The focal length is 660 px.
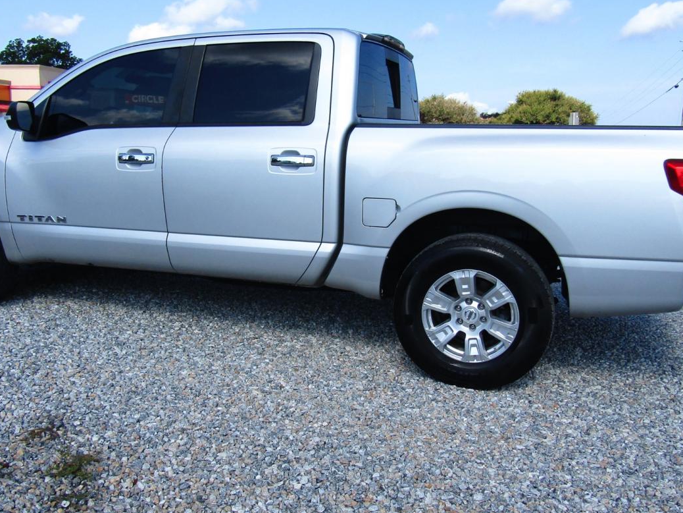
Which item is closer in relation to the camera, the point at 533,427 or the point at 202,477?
the point at 202,477

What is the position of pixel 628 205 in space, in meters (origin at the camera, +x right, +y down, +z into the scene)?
(1.40, -0.25, 3.27)

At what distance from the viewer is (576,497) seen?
2671 mm

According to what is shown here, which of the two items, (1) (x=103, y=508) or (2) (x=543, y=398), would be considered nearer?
(1) (x=103, y=508)

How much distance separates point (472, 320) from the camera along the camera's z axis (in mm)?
3631

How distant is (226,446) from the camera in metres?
2.95

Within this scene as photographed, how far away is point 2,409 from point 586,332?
378 cm

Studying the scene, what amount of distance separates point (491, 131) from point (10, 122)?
3.15m

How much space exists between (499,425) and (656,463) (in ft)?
2.28

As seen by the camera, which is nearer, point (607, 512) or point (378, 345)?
point (607, 512)

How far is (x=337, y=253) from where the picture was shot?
388 cm

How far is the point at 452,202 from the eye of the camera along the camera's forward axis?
357 cm

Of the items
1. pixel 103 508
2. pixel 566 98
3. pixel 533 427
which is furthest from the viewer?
pixel 566 98

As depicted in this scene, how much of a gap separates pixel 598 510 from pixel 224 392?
6.19ft

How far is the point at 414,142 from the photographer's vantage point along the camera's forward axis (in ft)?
11.9

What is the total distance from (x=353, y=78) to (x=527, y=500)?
8.15 feet

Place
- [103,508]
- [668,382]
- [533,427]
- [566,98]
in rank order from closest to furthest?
[103,508] < [533,427] < [668,382] < [566,98]

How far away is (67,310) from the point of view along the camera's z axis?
4.81 m

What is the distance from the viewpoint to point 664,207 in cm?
322

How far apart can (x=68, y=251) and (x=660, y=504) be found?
12.4 ft

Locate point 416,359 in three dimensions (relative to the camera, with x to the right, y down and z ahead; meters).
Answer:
(0.42, 0.58, 3.73)

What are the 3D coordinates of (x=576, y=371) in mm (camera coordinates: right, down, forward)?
(1416, 692, 4037)

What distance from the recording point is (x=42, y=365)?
3.78m
